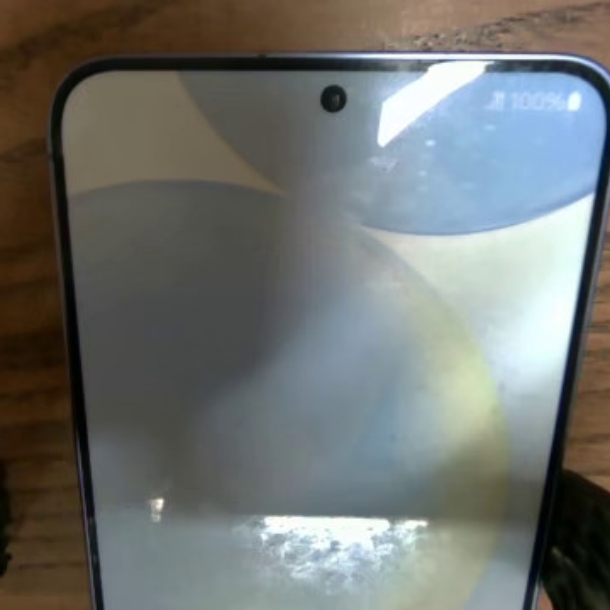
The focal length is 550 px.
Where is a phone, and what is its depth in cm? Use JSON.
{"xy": [332, 209], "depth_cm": 7.5}
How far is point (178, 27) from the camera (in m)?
0.076
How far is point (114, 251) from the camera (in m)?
0.077
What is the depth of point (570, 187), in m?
0.073
